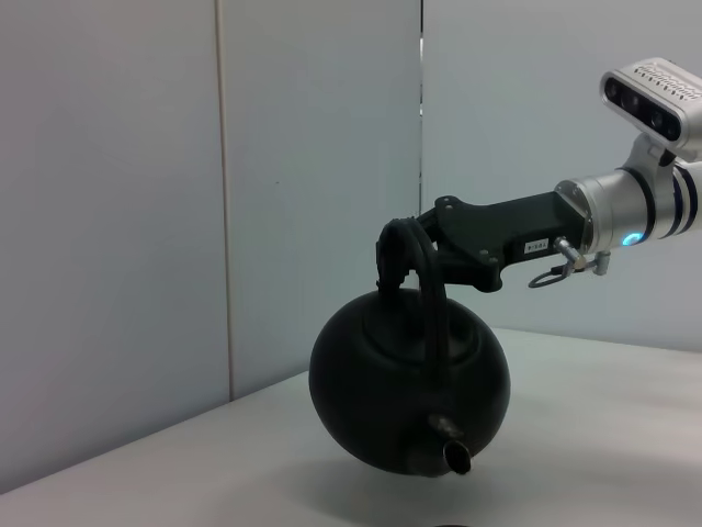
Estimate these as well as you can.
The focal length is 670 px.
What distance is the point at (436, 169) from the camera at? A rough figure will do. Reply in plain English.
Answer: It's 946 mm away.
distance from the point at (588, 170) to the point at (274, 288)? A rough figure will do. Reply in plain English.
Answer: Around 423 mm, point to point.
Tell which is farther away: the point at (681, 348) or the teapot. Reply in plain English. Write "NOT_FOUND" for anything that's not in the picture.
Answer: The point at (681, 348) is further.
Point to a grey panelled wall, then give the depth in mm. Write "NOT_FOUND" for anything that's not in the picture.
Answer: (308, 166), 734 mm
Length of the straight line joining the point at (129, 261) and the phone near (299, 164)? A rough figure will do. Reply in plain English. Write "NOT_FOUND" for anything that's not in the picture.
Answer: NOT_FOUND
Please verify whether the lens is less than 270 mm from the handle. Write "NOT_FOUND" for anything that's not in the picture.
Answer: no
